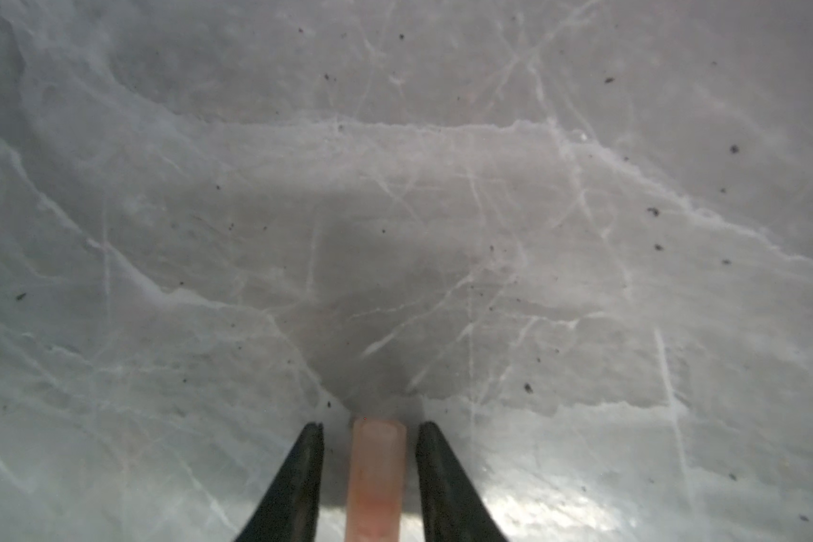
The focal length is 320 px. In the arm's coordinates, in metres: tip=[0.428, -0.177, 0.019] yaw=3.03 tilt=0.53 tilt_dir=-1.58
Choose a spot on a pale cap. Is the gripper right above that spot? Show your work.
Pale cap: at (376, 469)
Spot straight below the gripper: (369, 445)
Gap right in the image ≈ 0.002 m
Gap up in the image ≈ -0.004 m
Image right, in the arm's axes = (cos(yaw), sin(yaw)) = (cos(3.03), sin(3.03)) = (-0.994, 0.111)
Image up, in the arm's axes = (-sin(yaw), cos(yaw)) = (-0.111, -0.994)
Move = gap right · image right + gap up · image up = 0.002 · (-0.994, 0.111) + (-0.004) · (-0.111, -0.994) = (-0.002, 0.004) m
Target = tip + move = (0.428, -0.177) + (-0.002, 0.004) = (0.426, -0.173) m
Length of the move = √((-0.002)² + 0.004²) = 0.004 m
Lined up (within 0.02 m)? 0.004 < 0.02, so yes
